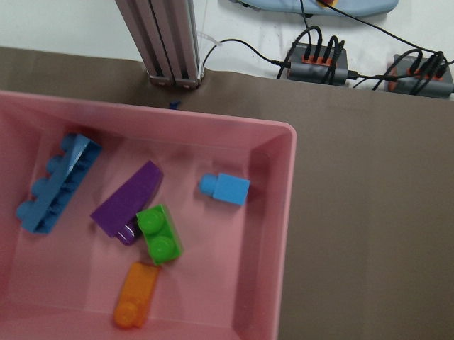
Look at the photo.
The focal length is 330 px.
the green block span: 6.4 cm
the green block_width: 3.4 cm
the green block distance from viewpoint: 36.8 cm
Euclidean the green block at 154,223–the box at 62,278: 14.5 cm
